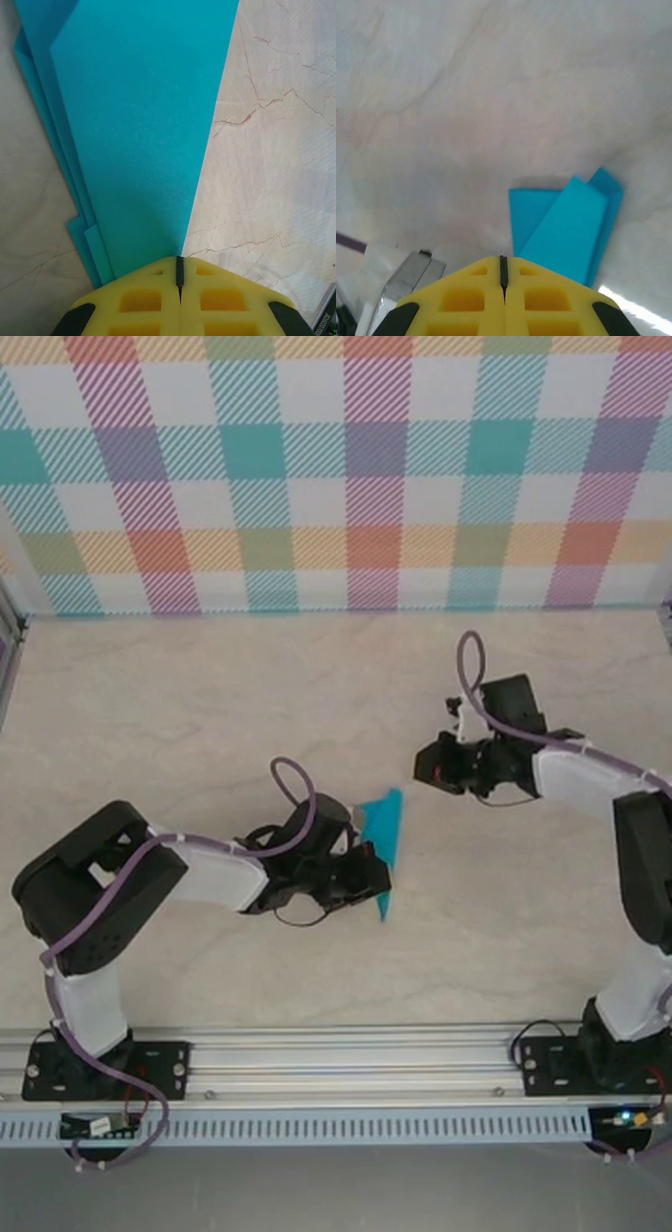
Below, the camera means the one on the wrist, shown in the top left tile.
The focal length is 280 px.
[request] Camera-to-paper at pixel (141, 126) range?
[reply] Around 7 cm.
[request] Camera-to-spot at (262, 115) range?
[reply] Around 12 cm.
[request] Camera-to-spot at (270, 18) range?
[reply] Around 11 cm.
[request] Camera-to-spot at (187, 91) range?
[reply] Around 8 cm.
[request] Camera-to-spot at (104, 141) range?
[reply] Around 7 cm.
[request] Camera-to-spot at (315, 195) range?
[reply] Around 21 cm.
[request] Check which of the spot at (69, 226) and the spot at (272, 136) is farther from the camera.
[reply] The spot at (272, 136).
[request] What is the Euclidean distance between the spot at (272, 136) and the paper at pixel (141, 126)?
[reply] Around 9 cm.
